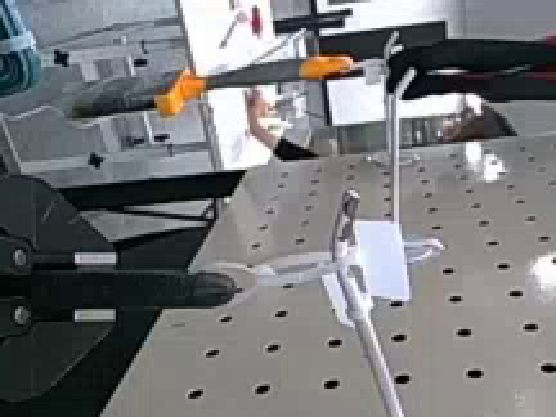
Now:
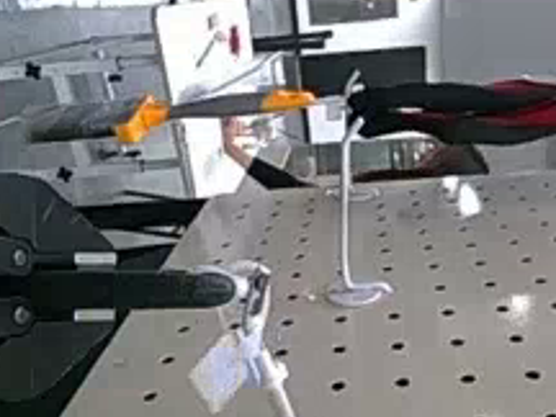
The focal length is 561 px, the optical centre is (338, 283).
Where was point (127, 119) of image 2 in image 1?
[167, 90]
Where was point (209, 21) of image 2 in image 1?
[231, 2]
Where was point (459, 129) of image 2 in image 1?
[503, 87]
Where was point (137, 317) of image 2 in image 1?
hidden
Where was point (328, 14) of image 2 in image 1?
out of view
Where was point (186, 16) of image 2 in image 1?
out of view
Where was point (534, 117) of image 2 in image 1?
out of view
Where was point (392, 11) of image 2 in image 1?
out of view
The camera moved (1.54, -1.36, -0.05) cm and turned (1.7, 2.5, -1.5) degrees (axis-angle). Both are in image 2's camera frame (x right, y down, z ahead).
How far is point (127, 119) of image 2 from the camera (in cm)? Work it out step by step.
Match in image 1: (167, 90)
Lens distortion: small
With the camera's turn undone = (167, 90) rotated by (-1.7, -2.5, 1.5) degrees = (147, 101)
Parallax in x = 147 - 127 = 20 px
Pixels from centre = 147 - 338 = -191 px
Depth = (focal length * move right - pixels from centre * move ahead) / parallax = (561 * 1.54 - (-191) * (-0.05)) / 20 = (863.94 - 9.55) / 20 = 854.39 / 20 = 42.7 cm
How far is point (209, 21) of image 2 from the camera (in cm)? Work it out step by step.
Match in image 1: (231, 2)
Lens distortion: small
With the camera's turn undone = (231, 2) rotated by (-1.7, -2.5, 1.5) degrees = (214, 17)
Parallax in x = 214 - 209 = 5 px, too small to triangulate
Depth ~ 168.8 cm
